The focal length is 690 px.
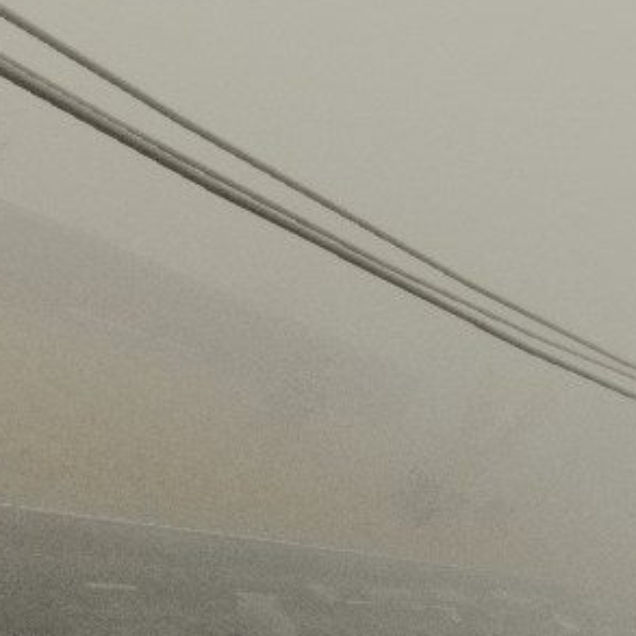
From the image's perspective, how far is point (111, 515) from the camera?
24.7 meters

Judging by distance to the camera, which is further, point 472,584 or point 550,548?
point 550,548

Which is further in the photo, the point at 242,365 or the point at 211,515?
the point at 242,365

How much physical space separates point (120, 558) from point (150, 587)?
1.32 meters

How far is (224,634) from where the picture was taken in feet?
69.1

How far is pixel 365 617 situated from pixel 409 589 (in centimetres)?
493

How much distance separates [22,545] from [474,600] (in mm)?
20677

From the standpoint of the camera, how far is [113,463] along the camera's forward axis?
28.0 m

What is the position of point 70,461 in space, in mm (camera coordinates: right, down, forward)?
(-8658, 4712, 26557)

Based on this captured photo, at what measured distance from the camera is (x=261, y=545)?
2781cm

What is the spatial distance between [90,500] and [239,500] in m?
8.03

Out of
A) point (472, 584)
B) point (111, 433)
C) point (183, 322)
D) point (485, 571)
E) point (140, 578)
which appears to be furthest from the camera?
point (183, 322)

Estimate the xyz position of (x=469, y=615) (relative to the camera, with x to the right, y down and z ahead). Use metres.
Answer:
(6.38, 11.79, 31.35)

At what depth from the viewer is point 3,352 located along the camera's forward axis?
34.5 meters

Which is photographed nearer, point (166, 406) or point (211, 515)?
point (211, 515)

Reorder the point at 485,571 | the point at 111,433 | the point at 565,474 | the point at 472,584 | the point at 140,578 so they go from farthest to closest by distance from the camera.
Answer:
the point at 565,474
the point at 485,571
the point at 472,584
the point at 111,433
the point at 140,578

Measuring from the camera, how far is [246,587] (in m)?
24.1

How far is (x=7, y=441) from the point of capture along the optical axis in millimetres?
24864
